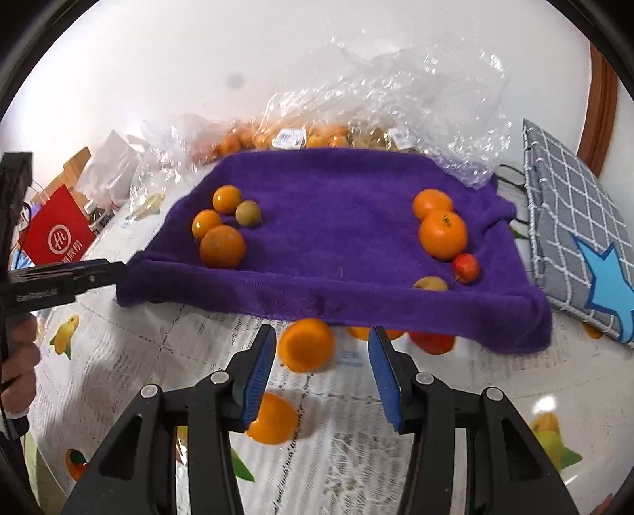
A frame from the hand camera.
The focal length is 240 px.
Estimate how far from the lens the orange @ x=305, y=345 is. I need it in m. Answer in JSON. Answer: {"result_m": 0.139}
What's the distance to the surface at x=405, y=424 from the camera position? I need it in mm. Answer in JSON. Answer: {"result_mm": 64}
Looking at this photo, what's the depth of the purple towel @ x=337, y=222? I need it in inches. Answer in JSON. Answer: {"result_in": 9.2}
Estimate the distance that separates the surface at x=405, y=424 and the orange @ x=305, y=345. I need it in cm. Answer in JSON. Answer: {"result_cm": 8.3}
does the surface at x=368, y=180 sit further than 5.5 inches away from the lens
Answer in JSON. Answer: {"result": true}
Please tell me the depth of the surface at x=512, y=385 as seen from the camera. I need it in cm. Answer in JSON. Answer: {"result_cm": 12.0}
